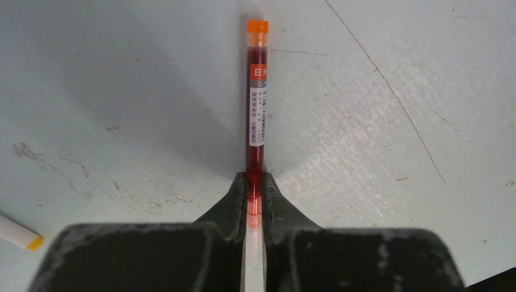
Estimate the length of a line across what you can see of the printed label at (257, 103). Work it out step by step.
Real span ≈ 4.1 cm
Endpoints: (256, 146), (258, 64)
Apparent span = √((258 − 256)² + (146 − 64)²) = 82 px
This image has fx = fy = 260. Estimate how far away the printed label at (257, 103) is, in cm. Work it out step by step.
Distance from the camera = focal length × real span ÷ apparent span = 260 × 4.1 ÷ 82 = 13.0 cm
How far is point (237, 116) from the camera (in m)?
0.14
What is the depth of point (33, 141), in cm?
14.4
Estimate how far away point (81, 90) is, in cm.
13.2
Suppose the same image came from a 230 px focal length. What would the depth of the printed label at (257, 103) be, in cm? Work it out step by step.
Distance from the camera = focal length × real span ÷ apparent span = 230 × 4.1 ÷ 82 = 11.5 cm
